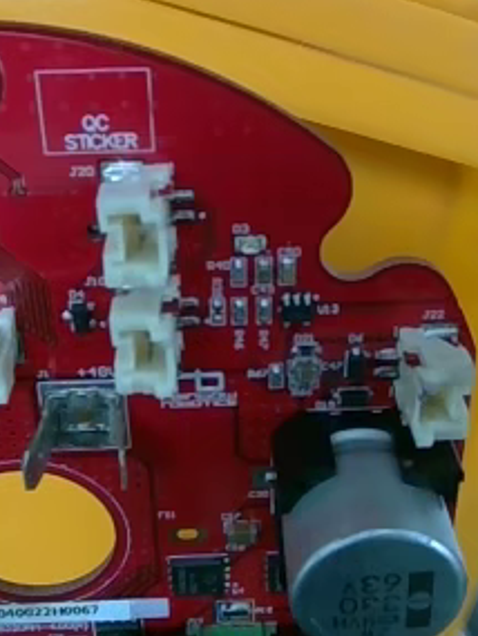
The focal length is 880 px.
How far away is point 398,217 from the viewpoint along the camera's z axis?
26.6 centimetres

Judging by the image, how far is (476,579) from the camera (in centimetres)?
23.8

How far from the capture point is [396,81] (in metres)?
0.189

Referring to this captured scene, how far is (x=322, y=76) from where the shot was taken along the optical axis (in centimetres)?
18.7

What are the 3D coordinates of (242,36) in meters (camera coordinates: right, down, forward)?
(0.001, -0.060, 0.183)

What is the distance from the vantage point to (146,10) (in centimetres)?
17.9

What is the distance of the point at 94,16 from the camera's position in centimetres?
17.9

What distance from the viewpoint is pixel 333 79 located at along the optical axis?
18.7cm

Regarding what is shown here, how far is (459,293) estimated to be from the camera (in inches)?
9.97

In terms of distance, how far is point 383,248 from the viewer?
269 millimetres
